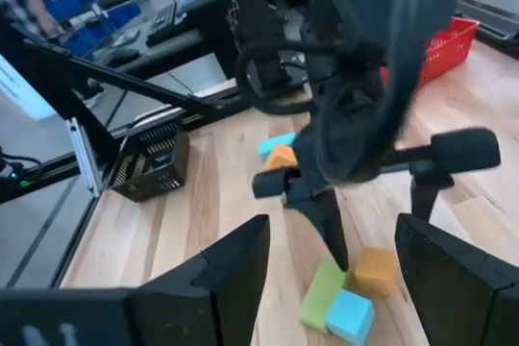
- If the orange block near (x=376, y=273) gets towed away from the middle of the image, which side goes first, right or left?
= right
- If the black bin near (x=148, y=174) gets towed away from the middle of the image, which side goes first, left or right?
= left
